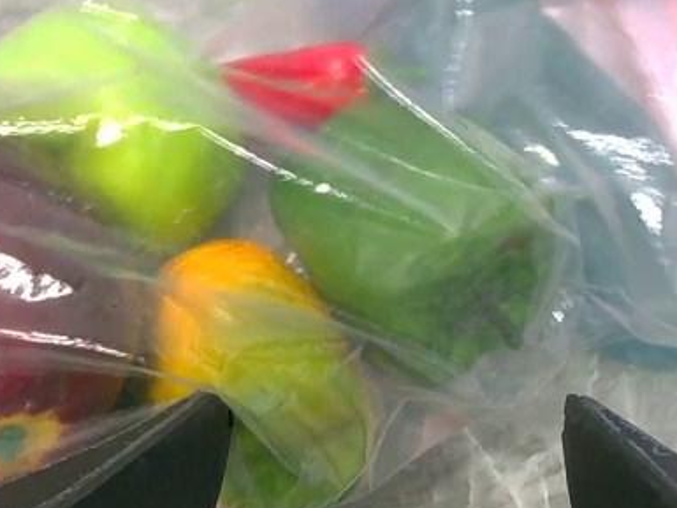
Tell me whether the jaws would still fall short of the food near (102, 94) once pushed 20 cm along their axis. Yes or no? No.
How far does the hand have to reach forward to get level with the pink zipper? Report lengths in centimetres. 7.7 cm.
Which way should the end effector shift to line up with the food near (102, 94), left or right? Left.
